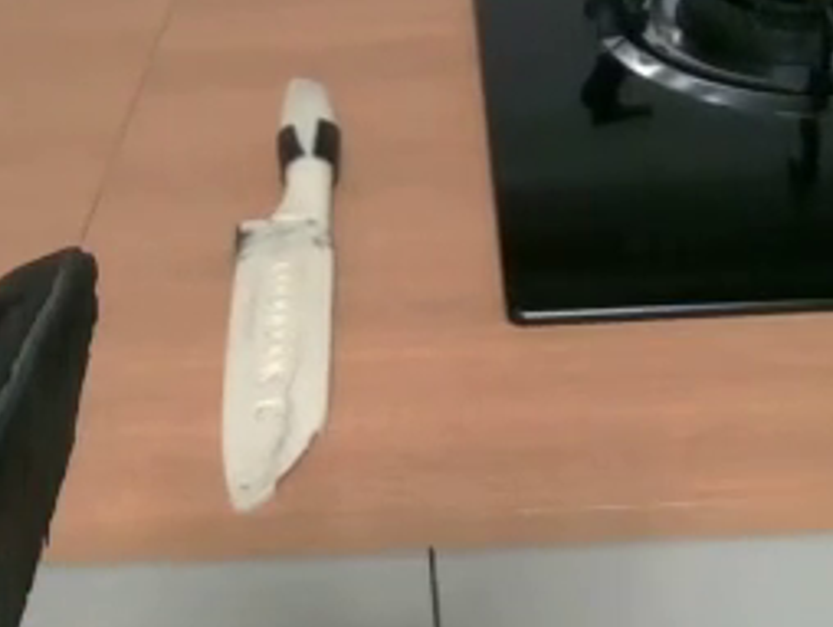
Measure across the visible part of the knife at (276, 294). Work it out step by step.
Actual span ≈ 4.2 cm
Endpoints: (235, 293), (333, 297)
Apparent span = √((333 - 235)² + (297 - 293)²) = 98 px
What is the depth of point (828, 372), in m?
0.414
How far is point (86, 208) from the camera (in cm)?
51.2
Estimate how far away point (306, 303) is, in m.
0.434
